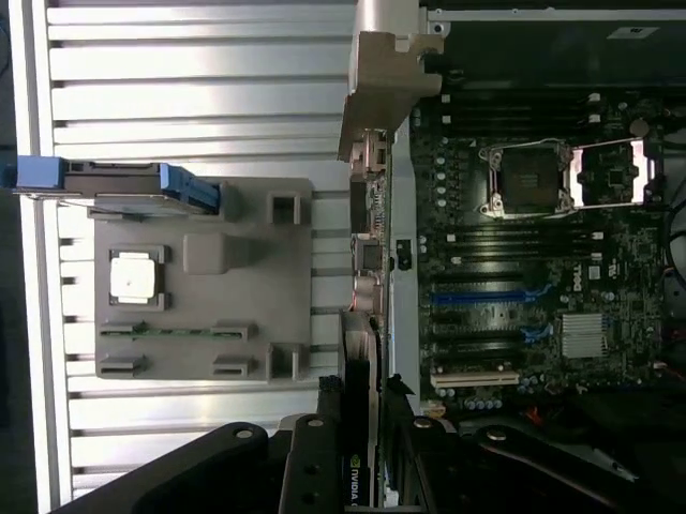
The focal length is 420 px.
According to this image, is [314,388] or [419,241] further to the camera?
[314,388]

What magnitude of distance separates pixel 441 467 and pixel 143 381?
429 mm

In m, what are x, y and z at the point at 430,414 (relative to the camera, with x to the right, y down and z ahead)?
(0.085, 0.147, 0.404)

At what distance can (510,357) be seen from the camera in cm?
42.8

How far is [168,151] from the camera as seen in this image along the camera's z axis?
0.432 m

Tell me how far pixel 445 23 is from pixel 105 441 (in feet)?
1.632

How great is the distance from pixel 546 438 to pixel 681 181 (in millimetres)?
300

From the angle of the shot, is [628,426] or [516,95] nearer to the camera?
[628,426]

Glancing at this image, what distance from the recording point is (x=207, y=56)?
43.0 cm

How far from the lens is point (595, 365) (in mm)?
433

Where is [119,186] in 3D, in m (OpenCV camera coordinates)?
(-0.148, -0.050, 0.278)

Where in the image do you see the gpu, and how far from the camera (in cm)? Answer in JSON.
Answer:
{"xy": [383, 75], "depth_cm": 10.8}

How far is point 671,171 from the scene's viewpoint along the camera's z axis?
434 mm

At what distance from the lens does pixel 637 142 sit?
379mm

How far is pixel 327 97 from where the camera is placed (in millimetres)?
434

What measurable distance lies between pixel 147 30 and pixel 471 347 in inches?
18.22

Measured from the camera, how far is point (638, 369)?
0.435 m

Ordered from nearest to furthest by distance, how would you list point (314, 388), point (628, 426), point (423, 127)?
point (628, 426) < point (423, 127) < point (314, 388)
